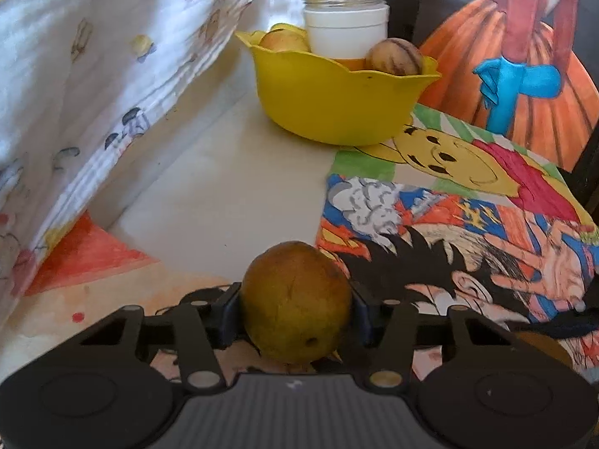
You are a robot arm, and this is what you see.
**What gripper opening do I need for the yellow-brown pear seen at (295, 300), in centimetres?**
The yellow-brown pear seen at (295, 300): about 4.5 cm.

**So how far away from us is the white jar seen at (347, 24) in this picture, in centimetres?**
The white jar seen at (347, 24) sits about 22.9 cm away.

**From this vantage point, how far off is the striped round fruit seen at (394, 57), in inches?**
Depth: 8.7 in.

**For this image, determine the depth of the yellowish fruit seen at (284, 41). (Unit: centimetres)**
Maybe 26.5 cm.

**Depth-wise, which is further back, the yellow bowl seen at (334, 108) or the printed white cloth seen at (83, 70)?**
I'd go with the yellow bowl.

